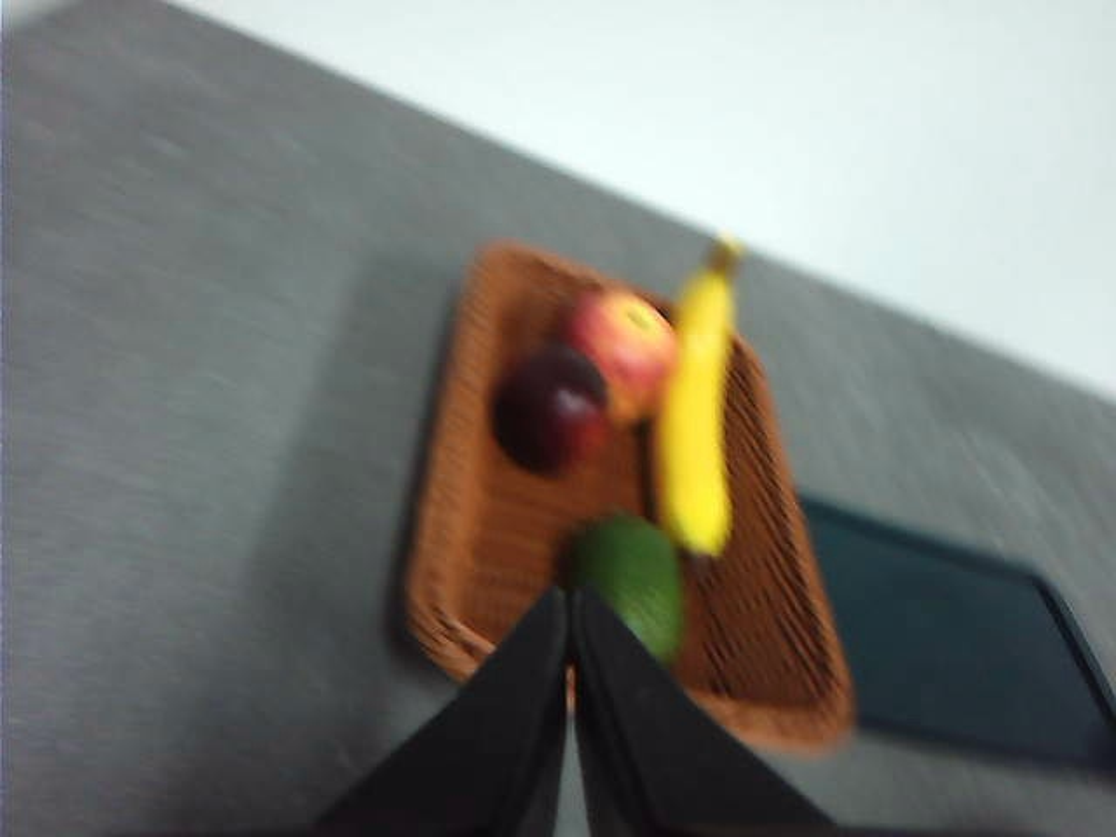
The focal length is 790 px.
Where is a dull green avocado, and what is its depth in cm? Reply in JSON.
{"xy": [630, 579], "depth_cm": 33.3}
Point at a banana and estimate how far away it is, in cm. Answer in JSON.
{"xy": [693, 419], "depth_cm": 45.4}
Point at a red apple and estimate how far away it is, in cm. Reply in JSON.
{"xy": [619, 346], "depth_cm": 43.5}
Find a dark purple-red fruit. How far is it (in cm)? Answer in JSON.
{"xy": [550, 407], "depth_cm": 39.5}
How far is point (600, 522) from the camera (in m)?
0.366
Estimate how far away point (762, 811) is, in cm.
6.8
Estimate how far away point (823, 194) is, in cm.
77.4
